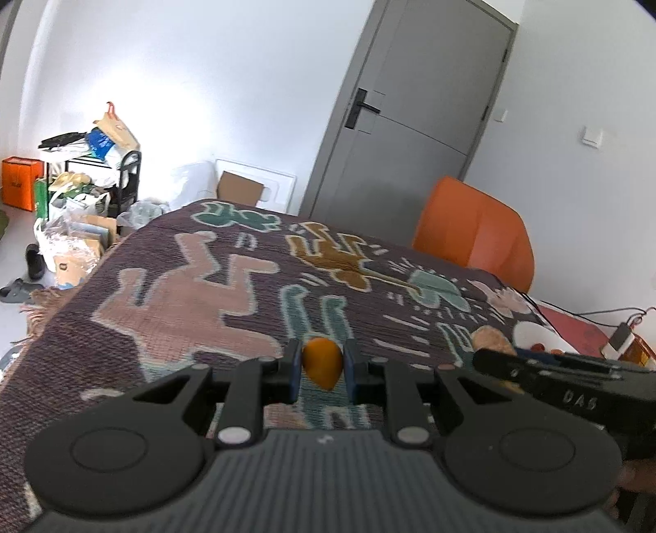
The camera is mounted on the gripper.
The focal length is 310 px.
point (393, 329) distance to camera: 31.3 cm
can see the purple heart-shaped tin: No
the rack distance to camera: 127.7 cm
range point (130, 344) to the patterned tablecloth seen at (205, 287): 10.1 cm
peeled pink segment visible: No
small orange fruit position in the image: (323, 363)
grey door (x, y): (418, 115)
